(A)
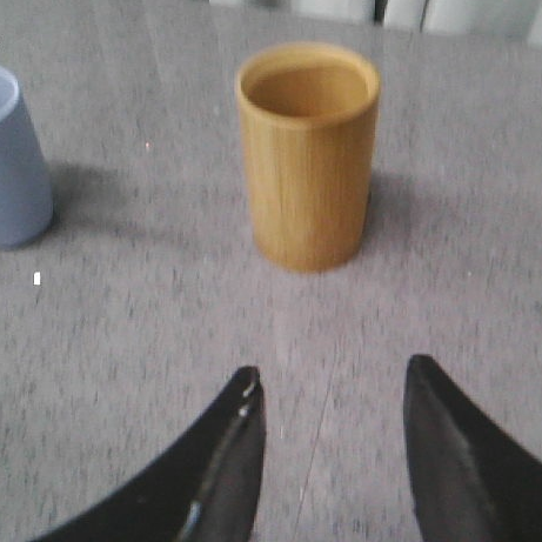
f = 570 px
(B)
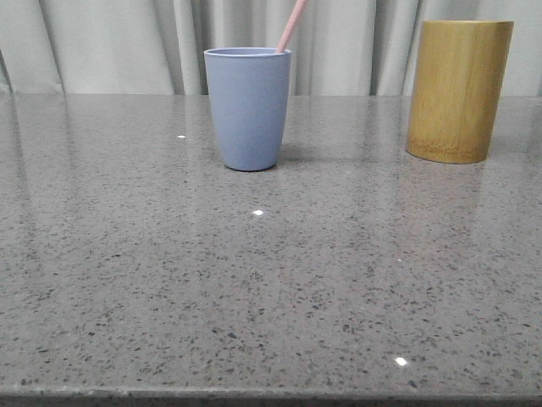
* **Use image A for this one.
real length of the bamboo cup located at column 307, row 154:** 0.143 m
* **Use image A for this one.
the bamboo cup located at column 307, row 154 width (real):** 0.074 m
